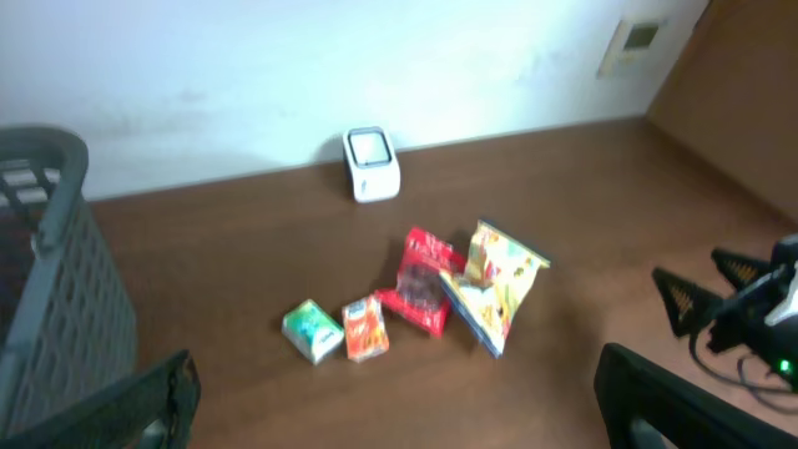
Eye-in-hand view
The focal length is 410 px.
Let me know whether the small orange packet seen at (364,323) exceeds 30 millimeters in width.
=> Yes
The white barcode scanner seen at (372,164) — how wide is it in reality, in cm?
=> Roughly 9.2 centimeters
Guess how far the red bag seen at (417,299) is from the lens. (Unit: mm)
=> Roughly 581 millimeters
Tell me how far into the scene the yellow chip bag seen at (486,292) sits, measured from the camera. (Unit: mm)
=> Roughly 554 millimeters
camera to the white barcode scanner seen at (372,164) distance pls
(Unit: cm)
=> Roughly 74.4 centimeters
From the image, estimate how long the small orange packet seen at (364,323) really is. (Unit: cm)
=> Roughly 7.9 centimeters
